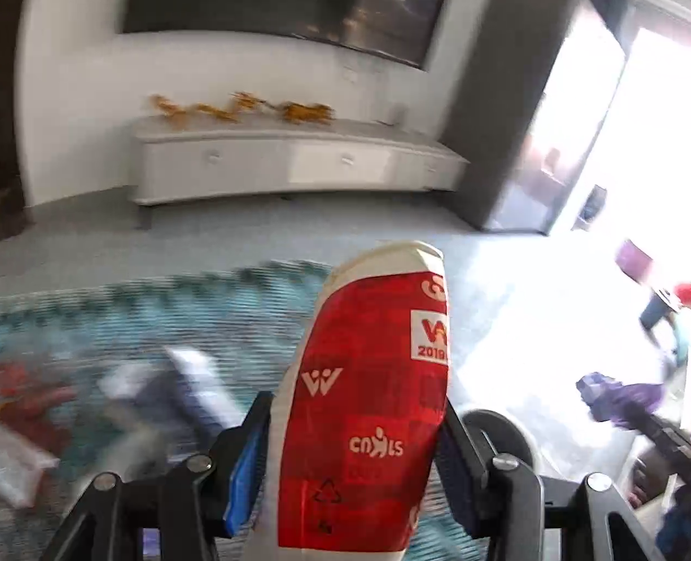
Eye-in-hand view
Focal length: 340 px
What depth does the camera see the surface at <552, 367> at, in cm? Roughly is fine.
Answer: roughly 117 cm
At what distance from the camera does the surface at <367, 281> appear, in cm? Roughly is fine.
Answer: roughly 12 cm
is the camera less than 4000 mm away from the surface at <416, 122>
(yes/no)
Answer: yes
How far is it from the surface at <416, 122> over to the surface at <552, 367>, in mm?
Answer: roughly 1615 mm
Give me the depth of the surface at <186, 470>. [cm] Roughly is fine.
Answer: roughly 7 cm
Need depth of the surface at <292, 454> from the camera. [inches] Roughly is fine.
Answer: roughly 3 in
